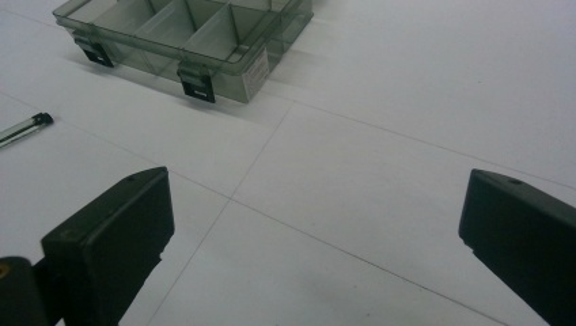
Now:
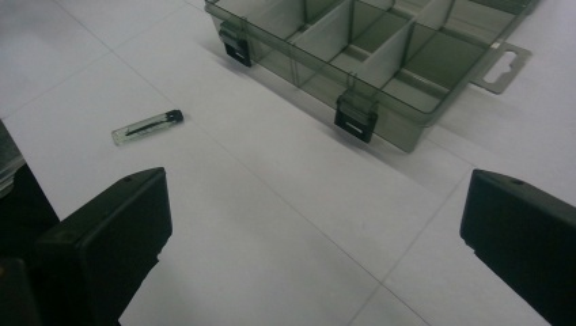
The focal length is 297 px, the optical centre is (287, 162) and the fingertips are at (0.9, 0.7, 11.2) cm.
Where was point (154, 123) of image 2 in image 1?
[23, 129]
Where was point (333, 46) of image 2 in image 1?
[180, 37]
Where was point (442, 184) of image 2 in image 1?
[272, 119]
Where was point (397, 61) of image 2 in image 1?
[231, 39]
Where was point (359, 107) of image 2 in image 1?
[191, 73]
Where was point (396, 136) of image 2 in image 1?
[233, 92]
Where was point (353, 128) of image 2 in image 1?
[200, 94]
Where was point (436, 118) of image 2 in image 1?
[254, 69]
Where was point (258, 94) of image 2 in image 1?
[122, 87]
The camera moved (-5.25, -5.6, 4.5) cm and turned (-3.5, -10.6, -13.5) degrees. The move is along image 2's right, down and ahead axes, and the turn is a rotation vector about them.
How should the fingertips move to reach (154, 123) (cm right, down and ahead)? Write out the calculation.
In image 1: (23, 129)
Lens distortion: small
With the camera's turn undone = (23, 129) rotated by (3.5, 10.6, 13.5) degrees = (120, 68)
Disparity in y = 68 - 123 = -55 px
Pixels from centre = 68 - 162 = -94 px
Depth = (focal length * move down - pixels from centre * move ahead) / disparity = (297 * (-5.6) - (-94) * 4.5) / (-55) = (-1663.2 - (-423)) / (-55) = -1240.2 / (-55) = 22.5 cm
Right of the camera = (x - centre x) * depth / focal length = (154 - 287) * 22.5 / 297 = -10.1 cm
Down from the camera = (y - centre y) * depth / focal length = (123 - 162) * 22.5 / 297 = -3.0 cm
From the fingertips = (right, down, depth) - fingertips = (-10.1, -3.0, 22.5) - (0.9, 0.7, 11.2) = (-11.0, -3.7, 11.3) cm
If I closed now, would that point be between the fingertips? no
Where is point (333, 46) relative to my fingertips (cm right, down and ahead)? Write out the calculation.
In image 1: (180, 37)
Lens distortion: small
With the camera's turn undone = (180, 37) rotated by (3.5, 10.6, 13.5) degrees = (269, 5)
Disparity in x = 269 - 333 = -64 px
Pixels from centre = 269 - 287 = -18 px
Depth = (focal length * move right - pixels from centre * move ahead) / disparity = (297 * (-5.25) - (-18) * 4.5) / (-64) = (-1559.25 - (-81)) / (-64) = -1478.25 / (-64) = 23.1 cm
Right of the camera = (x - centre x) * depth / focal length = (333 - 287) * 23.1 / 297 = 3.6 cm
Down from the camera = (y - centre y) * depth / focal length = (46 - 162) * 23.1 / 297 = -9.0 cm
From the fingertips = (right, down, depth) - fingertips = (3.6, -9.0, 23.1) - (0.9, 0.7, 11.2) = (2.7, -9.7, 11.9) cm
If I closed now, would that point be between the fingertips? no
